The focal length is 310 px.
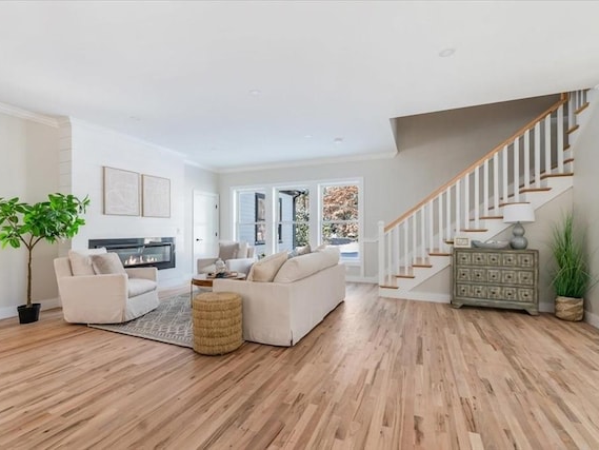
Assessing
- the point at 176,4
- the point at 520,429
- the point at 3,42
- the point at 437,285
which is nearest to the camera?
the point at 520,429

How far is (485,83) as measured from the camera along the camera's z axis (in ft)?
11.2

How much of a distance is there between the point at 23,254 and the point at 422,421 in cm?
506

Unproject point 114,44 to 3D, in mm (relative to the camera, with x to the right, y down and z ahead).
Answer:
(-1557, -1511, 2590)

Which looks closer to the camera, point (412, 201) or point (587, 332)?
point (587, 332)

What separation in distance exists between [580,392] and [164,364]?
3.04m

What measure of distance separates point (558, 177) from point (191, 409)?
493 centimetres

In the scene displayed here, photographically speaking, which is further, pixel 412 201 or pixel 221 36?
pixel 412 201

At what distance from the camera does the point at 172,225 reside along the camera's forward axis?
239 inches

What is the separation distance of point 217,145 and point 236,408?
468 cm

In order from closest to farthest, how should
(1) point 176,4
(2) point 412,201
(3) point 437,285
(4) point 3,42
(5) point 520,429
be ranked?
(5) point 520,429 → (1) point 176,4 → (4) point 3,42 → (3) point 437,285 → (2) point 412,201

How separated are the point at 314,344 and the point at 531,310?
2981 mm

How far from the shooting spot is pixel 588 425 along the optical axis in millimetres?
1768

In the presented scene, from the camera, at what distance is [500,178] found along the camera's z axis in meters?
5.45

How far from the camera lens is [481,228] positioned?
462 cm

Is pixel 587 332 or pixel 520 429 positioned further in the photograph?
pixel 587 332

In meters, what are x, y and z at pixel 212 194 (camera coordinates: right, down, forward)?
(-2.14, -0.75, 7.59)

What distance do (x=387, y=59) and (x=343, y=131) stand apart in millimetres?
2072

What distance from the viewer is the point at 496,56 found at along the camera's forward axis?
285cm

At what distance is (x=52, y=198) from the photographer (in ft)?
12.6

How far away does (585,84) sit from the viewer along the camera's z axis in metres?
3.47

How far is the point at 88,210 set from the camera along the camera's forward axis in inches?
179

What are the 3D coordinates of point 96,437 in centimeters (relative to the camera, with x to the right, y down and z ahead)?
(-108, 113, 164)
